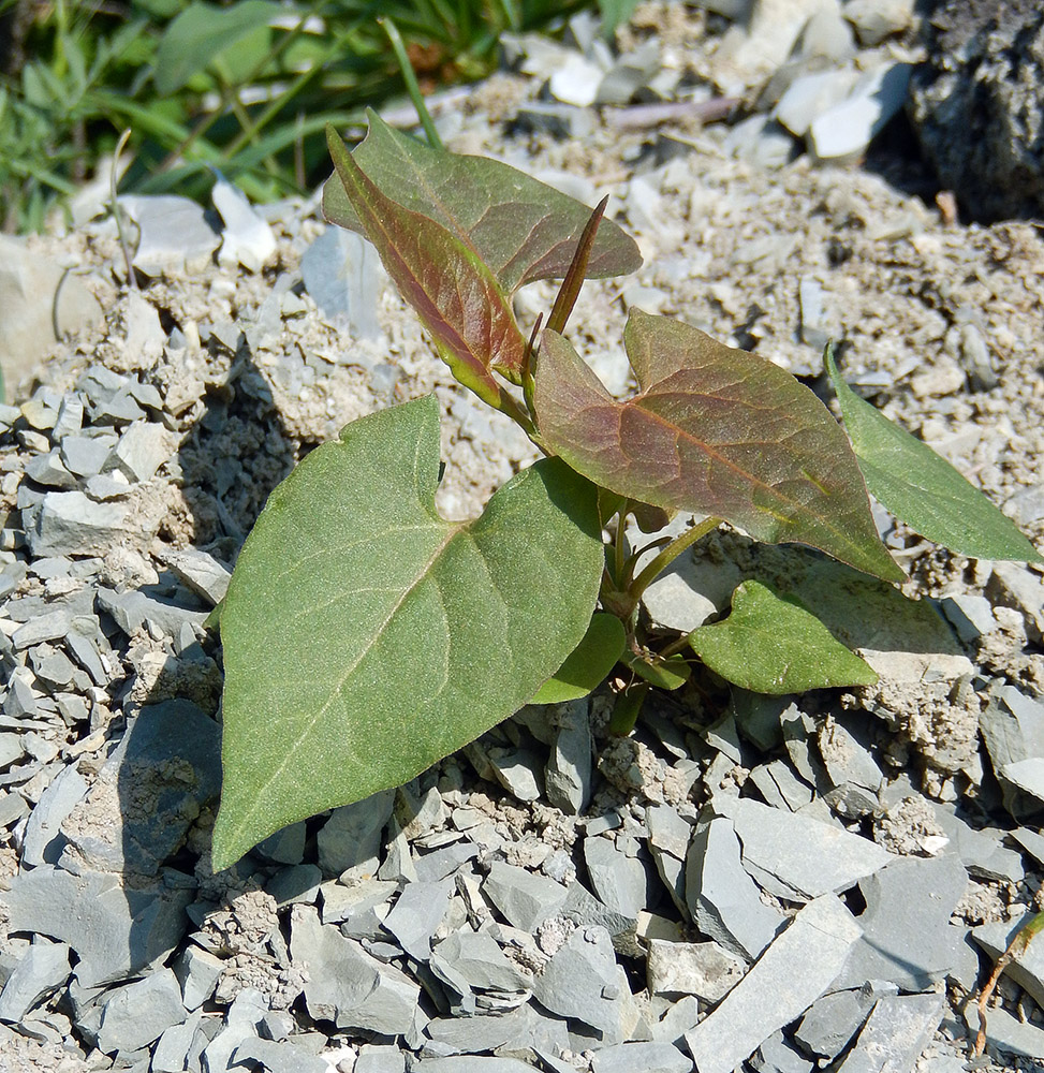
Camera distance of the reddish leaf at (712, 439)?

166 mm

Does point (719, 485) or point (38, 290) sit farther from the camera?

point (38, 290)

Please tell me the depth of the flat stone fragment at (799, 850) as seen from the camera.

177 mm

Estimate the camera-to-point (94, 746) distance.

181 mm

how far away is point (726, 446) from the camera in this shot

165 mm

